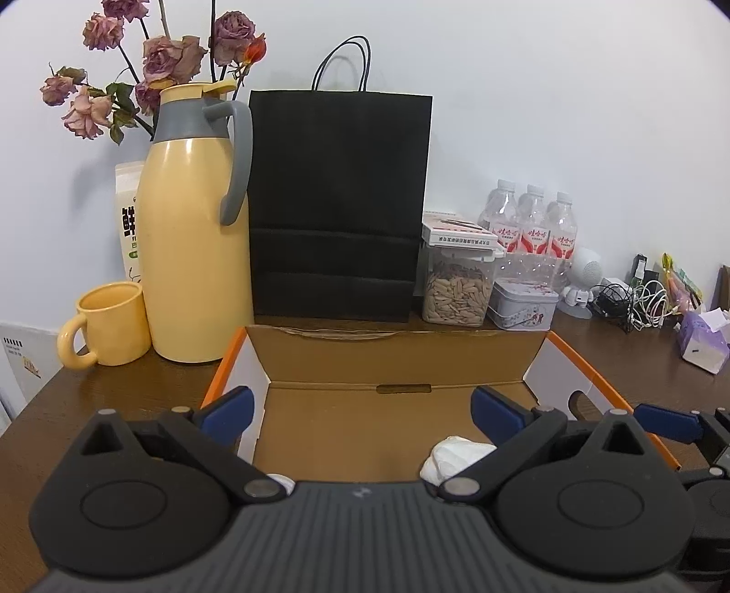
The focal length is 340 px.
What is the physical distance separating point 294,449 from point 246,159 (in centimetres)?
26.3

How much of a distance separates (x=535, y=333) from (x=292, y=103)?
0.424 metres

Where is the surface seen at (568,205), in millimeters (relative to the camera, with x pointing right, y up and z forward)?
(380, 185, 532)

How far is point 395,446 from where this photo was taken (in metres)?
0.280

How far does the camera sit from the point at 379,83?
0.475 m

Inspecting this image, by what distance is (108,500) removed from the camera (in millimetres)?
43

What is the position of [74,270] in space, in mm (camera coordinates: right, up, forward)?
(-659, 78, 565)

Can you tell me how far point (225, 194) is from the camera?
31.6cm

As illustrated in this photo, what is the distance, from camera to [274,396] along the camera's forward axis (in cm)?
32.2

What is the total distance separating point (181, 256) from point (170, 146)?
11.9cm

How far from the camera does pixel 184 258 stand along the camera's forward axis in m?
0.317

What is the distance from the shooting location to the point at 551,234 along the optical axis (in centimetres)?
54.2

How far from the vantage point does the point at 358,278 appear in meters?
0.486

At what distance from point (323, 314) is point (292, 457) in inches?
10.66

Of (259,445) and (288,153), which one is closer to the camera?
(259,445)

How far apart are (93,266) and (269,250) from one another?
1.517ft

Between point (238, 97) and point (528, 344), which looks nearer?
point (528, 344)

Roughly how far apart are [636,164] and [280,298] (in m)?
0.780

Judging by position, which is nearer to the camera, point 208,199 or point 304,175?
point 208,199

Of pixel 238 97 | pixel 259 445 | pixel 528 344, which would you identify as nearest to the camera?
pixel 259 445

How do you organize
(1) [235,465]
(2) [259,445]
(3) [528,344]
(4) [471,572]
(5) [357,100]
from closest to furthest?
(4) [471,572] → (1) [235,465] → (2) [259,445] → (3) [528,344] → (5) [357,100]

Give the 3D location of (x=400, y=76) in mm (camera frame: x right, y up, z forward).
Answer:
(61, 377, 471)

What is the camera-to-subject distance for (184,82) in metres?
0.306
